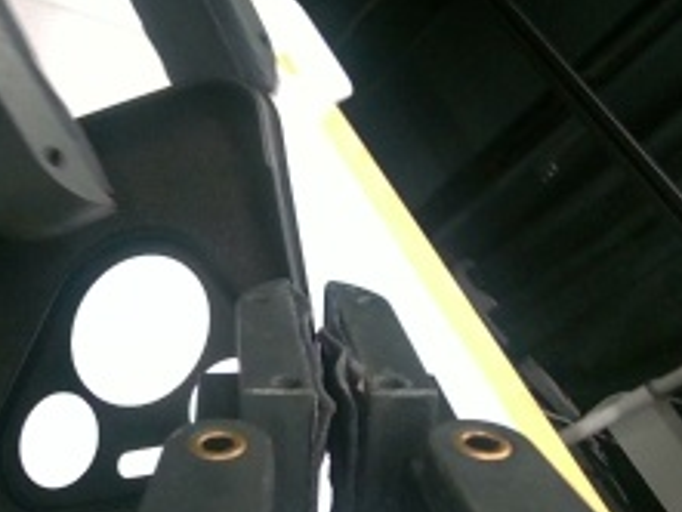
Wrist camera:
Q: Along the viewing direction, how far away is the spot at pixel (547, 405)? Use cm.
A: 218.4
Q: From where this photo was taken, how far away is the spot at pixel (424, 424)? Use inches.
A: 2.9
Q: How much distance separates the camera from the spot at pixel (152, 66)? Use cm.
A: 28.3
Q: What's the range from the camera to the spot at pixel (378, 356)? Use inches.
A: 3.2
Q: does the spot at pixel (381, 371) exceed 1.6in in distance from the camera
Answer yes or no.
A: Yes.
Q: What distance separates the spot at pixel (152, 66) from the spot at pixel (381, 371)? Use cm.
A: 24.3
